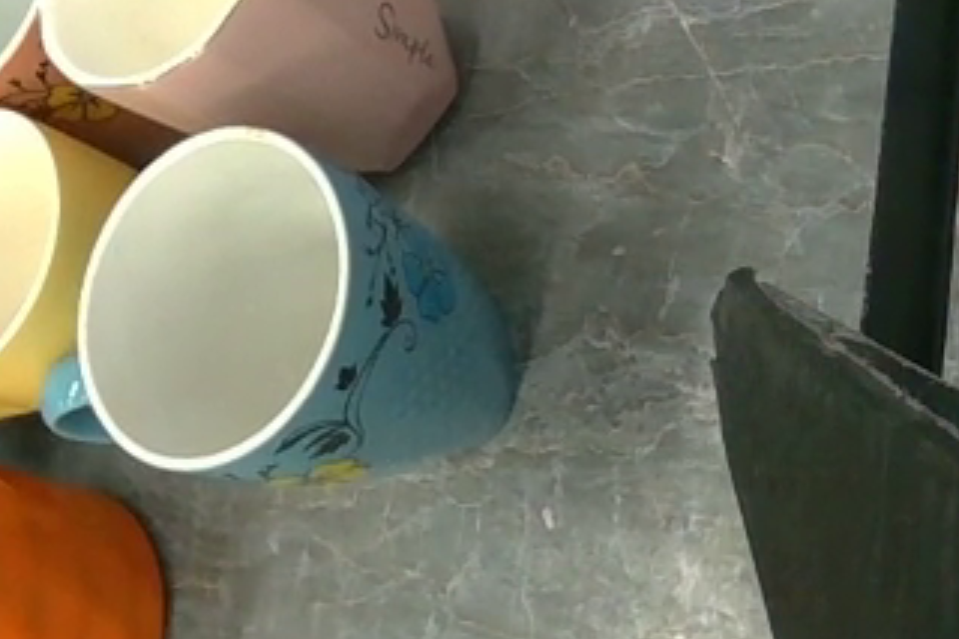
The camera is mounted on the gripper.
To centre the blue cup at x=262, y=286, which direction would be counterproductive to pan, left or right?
right
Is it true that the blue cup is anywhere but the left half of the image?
no
